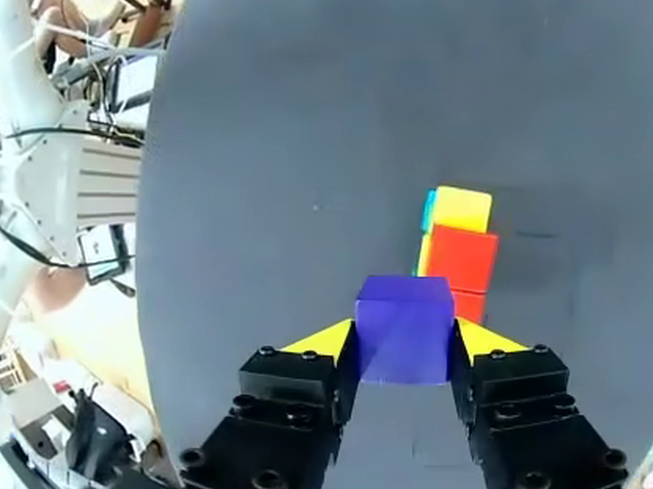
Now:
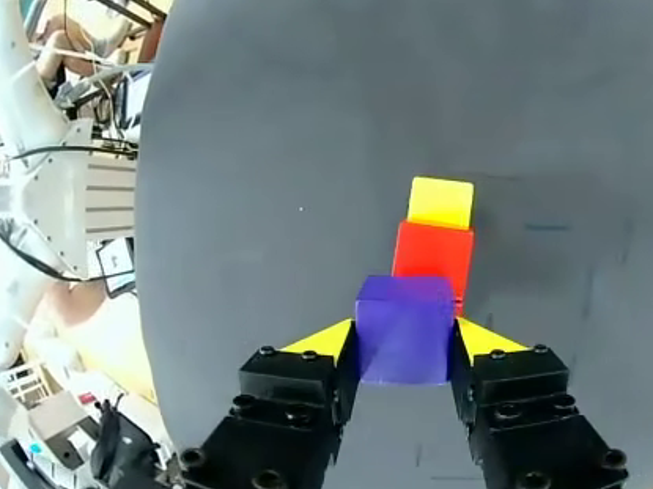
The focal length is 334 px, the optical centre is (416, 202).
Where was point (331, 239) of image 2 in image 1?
[341, 239]
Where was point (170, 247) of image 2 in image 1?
[174, 239]
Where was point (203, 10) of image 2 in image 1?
[219, 4]
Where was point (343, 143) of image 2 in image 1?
[358, 150]
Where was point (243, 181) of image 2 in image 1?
[255, 179]
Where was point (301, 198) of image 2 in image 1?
[314, 199]
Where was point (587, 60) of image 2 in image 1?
[584, 87]
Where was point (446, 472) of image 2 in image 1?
[437, 461]
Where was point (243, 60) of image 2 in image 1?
[260, 60]
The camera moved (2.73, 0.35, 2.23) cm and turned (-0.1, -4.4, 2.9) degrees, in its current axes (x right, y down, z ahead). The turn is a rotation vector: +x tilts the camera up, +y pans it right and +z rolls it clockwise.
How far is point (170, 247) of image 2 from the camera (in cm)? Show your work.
Same point in image 1: (174, 239)
Lens distortion: too large to triangulate
Depth ≈ 27.2 cm
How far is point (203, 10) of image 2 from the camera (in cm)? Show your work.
Same point in image 1: (219, 4)
Lens distortion: too large to triangulate
Depth ≈ 26.7 cm
